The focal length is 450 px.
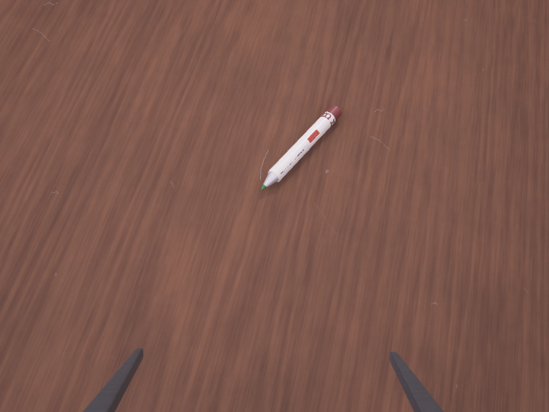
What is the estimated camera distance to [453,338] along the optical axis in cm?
41.1

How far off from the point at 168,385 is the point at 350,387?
0.15 meters

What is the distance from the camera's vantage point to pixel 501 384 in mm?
404

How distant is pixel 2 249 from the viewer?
36.9cm

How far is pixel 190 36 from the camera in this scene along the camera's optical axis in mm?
474

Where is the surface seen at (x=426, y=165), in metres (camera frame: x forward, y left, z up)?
(0.470, -0.160, 0.042)

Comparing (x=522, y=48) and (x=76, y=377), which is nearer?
(x=76, y=377)

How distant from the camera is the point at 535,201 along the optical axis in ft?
1.57

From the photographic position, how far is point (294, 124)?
459mm

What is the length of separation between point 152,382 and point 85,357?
5.6 centimetres

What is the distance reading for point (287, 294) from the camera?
15.67 inches

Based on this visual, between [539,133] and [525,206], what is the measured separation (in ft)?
0.33

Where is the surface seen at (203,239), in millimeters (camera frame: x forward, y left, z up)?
(402, 63, -30)

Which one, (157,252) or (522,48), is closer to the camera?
(157,252)

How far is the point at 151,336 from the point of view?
14.42 inches

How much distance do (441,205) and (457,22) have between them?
0.25 metres

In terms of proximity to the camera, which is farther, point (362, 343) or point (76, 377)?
point (362, 343)
